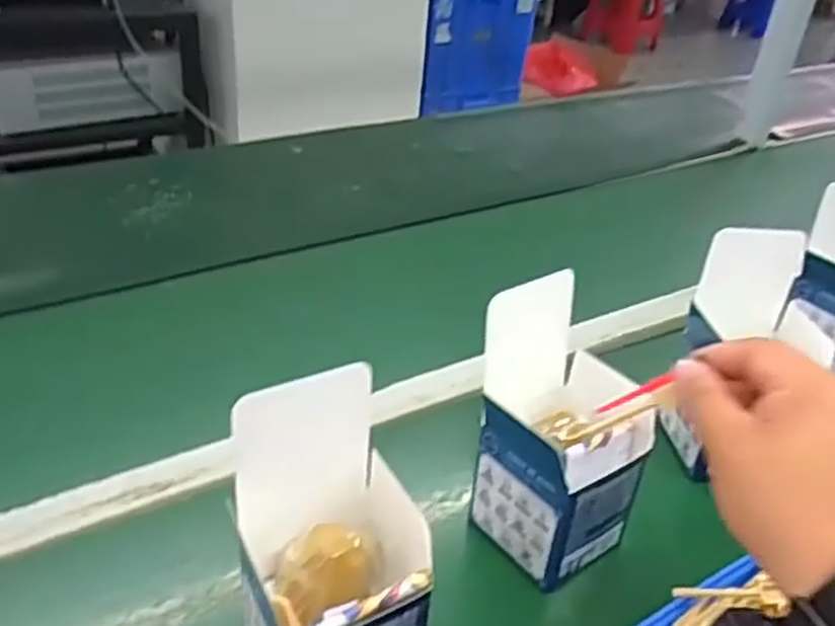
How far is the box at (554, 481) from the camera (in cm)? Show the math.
Opposite edges: (571, 268), (544, 590)
Physical size: about 22.1 cm
Apparent size = sqrt((571 - 544)^2 + (590 - 268)^2) = 323 px
Focal length: about 780 px
Distance from the camera = focal length * physical size / apparent size = 780 * 22.1 / 323 = 53.4 cm
